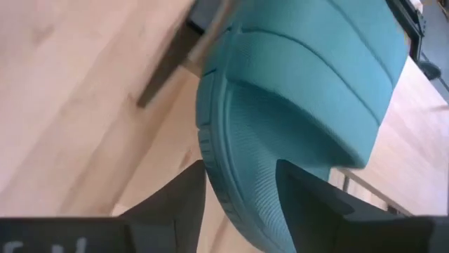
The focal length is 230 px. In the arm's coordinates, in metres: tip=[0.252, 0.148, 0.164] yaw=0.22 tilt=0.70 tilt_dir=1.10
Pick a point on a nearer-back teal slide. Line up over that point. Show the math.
Nearer-back teal slide: pixel (307, 57)
Where the gripper would land: (245, 166)
Error right in the picture ≈ 0.028 m
Error up in the picture ≈ 0.055 m
Picture right, in the arm's axes = (cos(yaw), sin(yaw)) = (cos(0.22), sin(0.22)) = (0.976, 0.218)
Picture up, in the arm's axes = (-sin(yaw), cos(yaw)) = (-0.218, 0.976)
Move = error right * picture right + error up * picture up = 0.028 * (0.976, 0.218) + 0.055 * (-0.218, 0.976) = (0.015, 0.060) m
Target = tip + move = (0.252, 0.148) + (0.015, 0.060) = (0.267, 0.208) m
Length of the move = sqrt(0.015^2 + 0.060^2) = 0.062 m
Lined up already (within 0.02 m)? 0.062 >= 0.02, so no
